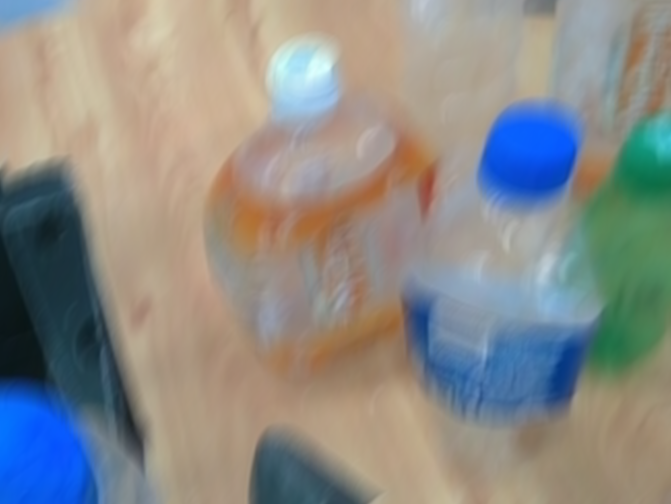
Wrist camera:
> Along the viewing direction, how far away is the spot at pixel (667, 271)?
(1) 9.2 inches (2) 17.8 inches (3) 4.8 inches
2
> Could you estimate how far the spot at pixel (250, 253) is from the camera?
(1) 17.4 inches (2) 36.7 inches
1
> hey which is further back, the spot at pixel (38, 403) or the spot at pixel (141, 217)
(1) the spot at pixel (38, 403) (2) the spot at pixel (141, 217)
2
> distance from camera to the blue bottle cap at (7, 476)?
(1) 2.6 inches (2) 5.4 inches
2
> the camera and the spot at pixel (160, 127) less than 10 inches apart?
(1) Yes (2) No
2
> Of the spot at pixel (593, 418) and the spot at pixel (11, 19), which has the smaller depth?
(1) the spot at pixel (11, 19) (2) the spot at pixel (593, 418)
2
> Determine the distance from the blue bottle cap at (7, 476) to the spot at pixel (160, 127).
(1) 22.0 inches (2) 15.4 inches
1
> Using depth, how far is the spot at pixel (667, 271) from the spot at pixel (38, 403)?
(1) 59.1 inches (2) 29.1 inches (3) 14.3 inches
3
